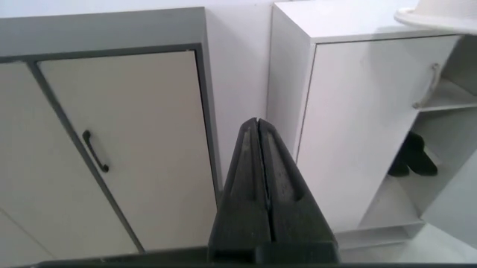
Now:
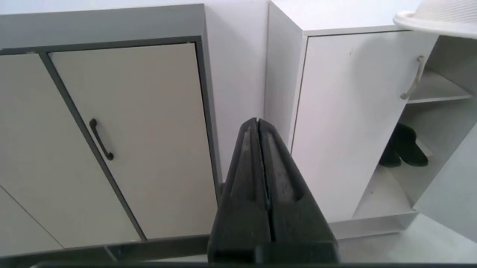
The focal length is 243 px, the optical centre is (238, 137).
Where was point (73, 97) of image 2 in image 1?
[64, 107]
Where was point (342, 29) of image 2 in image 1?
[353, 35]
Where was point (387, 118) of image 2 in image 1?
[398, 128]
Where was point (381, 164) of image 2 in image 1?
[389, 172]
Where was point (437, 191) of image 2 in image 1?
[447, 201]
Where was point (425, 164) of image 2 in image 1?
[435, 173]
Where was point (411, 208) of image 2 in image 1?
[419, 218]
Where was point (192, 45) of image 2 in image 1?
[192, 52]
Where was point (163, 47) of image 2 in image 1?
[160, 55]
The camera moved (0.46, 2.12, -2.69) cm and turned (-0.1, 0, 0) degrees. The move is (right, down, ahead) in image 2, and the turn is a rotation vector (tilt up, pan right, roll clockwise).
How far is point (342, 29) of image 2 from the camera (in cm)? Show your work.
Same point in image 1: (353, 35)
Lens distortion: small
Corrected for the turn = (353, 35) rotated by (0.1, 0, 0) degrees = (353, 35)
Parallax in x = 353 - 342 = 11 px
Pixels from centre = 353 - 238 = 115 px
Depth = (focal length * move right - pixels from centre * move ahead) / parallax = (243 * 0.46 - 115 * (-2.69)) / 11 = (111.78 - (-309.35)) / 11 = 421.13 / 11 = 38.3 cm
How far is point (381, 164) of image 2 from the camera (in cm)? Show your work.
Same point in image 1: (389, 172)
Lens distortion: small
Corrected for the turn = (389, 172) rotated by (0.1, 0, 0) degrees = (389, 172)
Parallax in x = 389 - 381 = 8 px, too small to triangulate
Depth ≈ 67.5 cm
